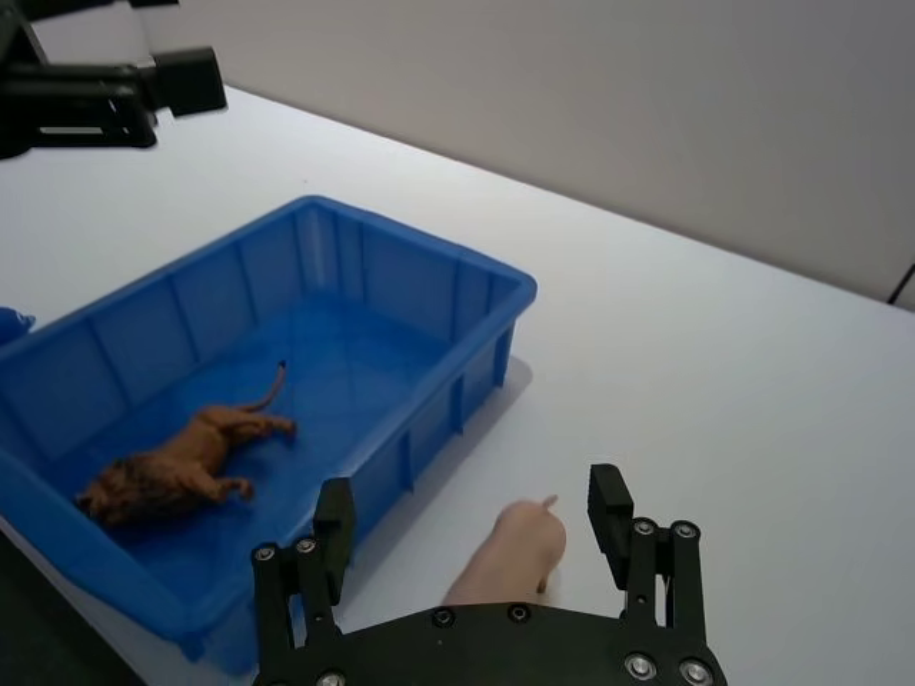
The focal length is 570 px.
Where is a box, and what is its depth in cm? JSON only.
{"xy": [429, 243], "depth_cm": 34.8}
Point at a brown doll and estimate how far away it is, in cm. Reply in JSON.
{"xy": [172, 472], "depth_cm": 25.2}
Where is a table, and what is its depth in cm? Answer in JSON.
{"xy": [714, 370], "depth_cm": 38.1}
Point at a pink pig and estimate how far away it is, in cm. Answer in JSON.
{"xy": [511, 558], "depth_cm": 22.0}
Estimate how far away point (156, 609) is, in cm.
17.6
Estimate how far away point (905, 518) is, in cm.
30.0
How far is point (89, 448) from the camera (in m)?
0.300
